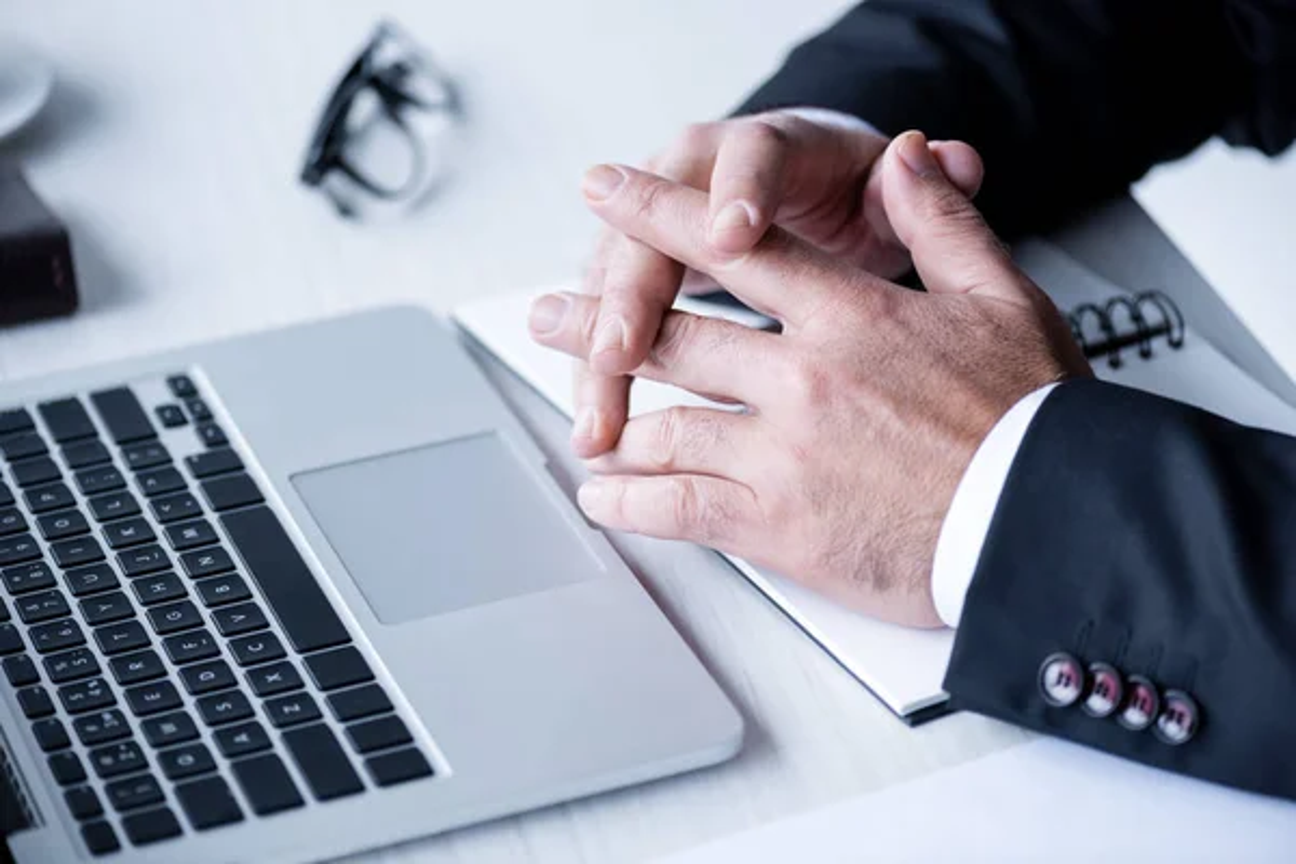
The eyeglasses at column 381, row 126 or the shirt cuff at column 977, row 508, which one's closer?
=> the shirt cuff
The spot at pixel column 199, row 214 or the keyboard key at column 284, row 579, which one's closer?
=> the keyboard key at column 284, row 579
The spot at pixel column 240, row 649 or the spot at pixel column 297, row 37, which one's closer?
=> the spot at pixel column 240, row 649
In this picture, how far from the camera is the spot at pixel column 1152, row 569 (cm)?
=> approximately 90.7cm
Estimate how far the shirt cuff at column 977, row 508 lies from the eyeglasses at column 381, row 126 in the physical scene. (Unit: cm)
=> approximately 47.4cm
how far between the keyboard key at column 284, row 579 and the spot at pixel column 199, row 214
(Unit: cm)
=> approximately 33.0cm
